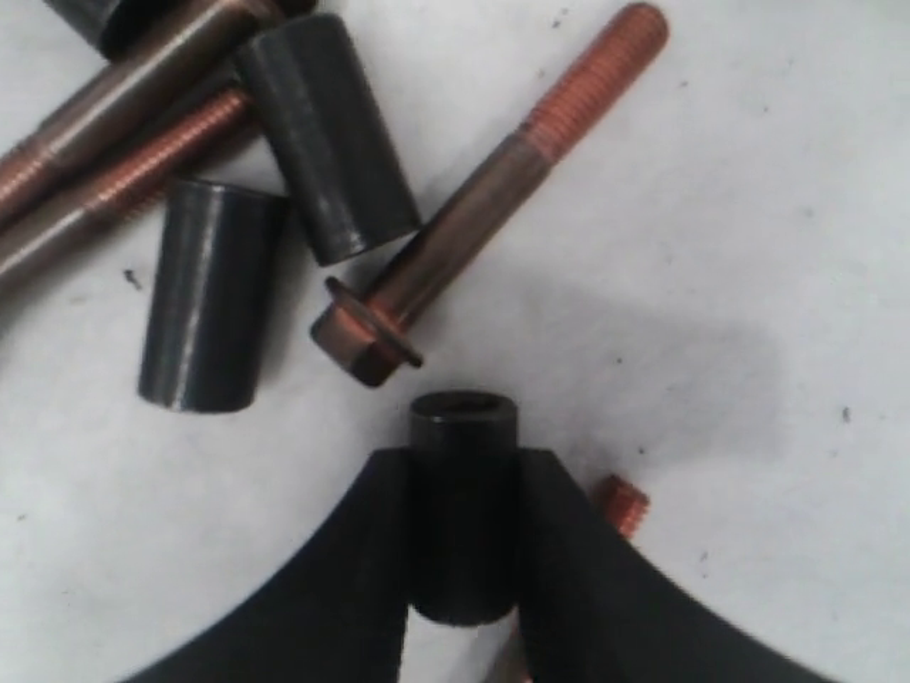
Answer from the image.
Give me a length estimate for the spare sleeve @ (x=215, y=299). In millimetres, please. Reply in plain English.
The longest measurement of the spare sleeve @ (x=215, y=299) is around 34 millimetres.

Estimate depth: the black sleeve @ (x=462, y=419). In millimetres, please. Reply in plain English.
Along the camera's viewing axis, the black sleeve @ (x=462, y=419) is 104 millimetres out.

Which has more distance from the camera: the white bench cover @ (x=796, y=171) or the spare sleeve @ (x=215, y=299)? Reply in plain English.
Between the white bench cover @ (x=796, y=171) and the spare sleeve @ (x=215, y=299), the one that lies farther from the camera is the white bench cover.

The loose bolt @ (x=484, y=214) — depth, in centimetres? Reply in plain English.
The depth of the loose bolt @ (x=484, y=214) is 11.2 centimetres.

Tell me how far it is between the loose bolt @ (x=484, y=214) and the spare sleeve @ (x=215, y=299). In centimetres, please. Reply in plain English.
Between the loose bolt @ (x=484, y=214) and the spare sleeve @ (x=215, y=299), the distance is 4.3 centimetres.

